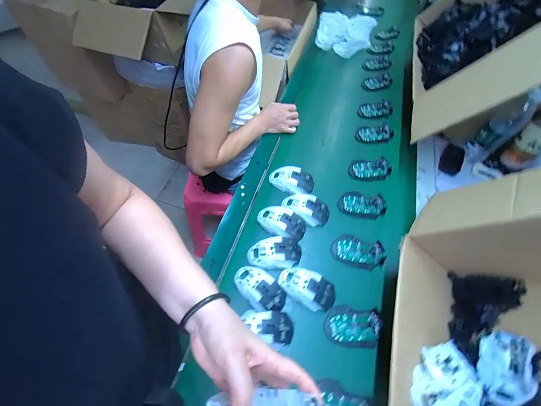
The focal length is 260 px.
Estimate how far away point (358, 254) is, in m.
0.564
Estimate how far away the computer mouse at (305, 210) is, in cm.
61.8
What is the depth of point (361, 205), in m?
0.635
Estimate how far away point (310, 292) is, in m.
0.506
